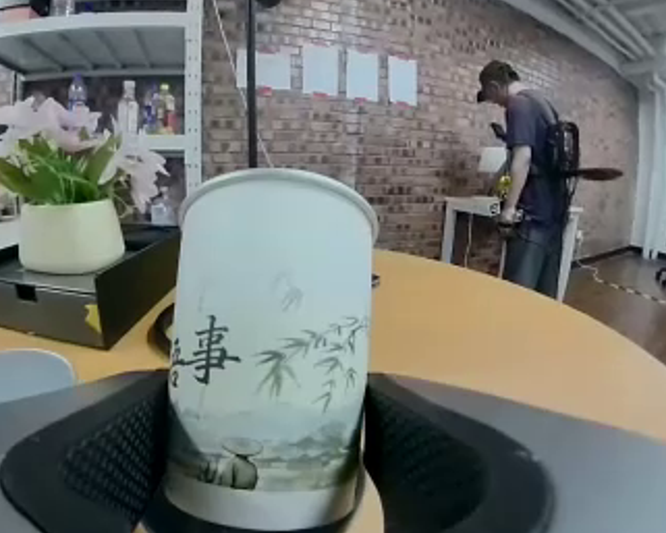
Given the spot at x=98, y=108 and the printed paper cup at x=264, y=345, return the one closer to the camera.
A. the spot at x=98, y=108
B. the printed paper cup at x=264, y=345
B. the printed paper cup at x=264, y=345
the depth at the spot at x=453, y=189?
A. 2.12 m
B. 0.98 m
C. 0.45 m
D. 4.61 m
A. 2.12 m
what is distance between the spot at x=453, y=189 and the printed paper cup at x=264, y=345
A. 1.48 m
B. 3.53 m
C. 2.29 m
C. 2.29 m
Tell me the distance between the camera and the spot at x=480, y=127.
A. 3.41 m
B. 2.09 m
C. 5.58 m
B. 2.09 m
For this image, determine the depth of the spot at x=283, y=117.
A. 2.32 m
B. 1.53 m
B. 1.53 m
What's the length of the vector from the spot at x=98, y=108 to the spot at x=484, y=150?
A. 2.37 m
B. 0.60 m
C. 0.30 m
D. 1.19 m
A. 2.37 m
